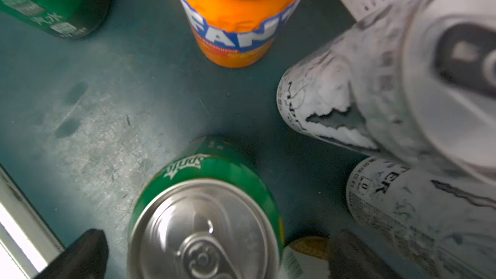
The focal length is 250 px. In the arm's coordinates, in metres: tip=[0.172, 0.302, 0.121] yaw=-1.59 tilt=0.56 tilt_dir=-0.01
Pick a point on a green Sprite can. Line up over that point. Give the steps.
Green Sprite can: pixel (204, 252)
Where the gripper would land: (213, 246)
Offset right in the picture ≈ -0.003 m
Offset up in the picture ≈ 0.001 m
Picture right, in the arm's axes = (cos(yaw), sin(yaw)) = (cos(-1.59), sin(-1.59)) = (-0.019, -1.000)
Picture up, in the arm's axes = (-sin(yaw), cos(yaw)) = (1.000, -0.019)
Move = offset right × picture right + offset up × picture up = -0.003 × (-0.019, -1.000) + 0.001 × (1.000, -0.019) = (0.001, 0.003) m
New position = tip + move = (0.172, 0.302) + (0.001, 0.003) = (0.173, 0.305) m
Distance to move = √(0.001² + 0.003²) = 0.003 m
Lined up before moving (within 0.02 m)? 0.003 < 0.02, so yes
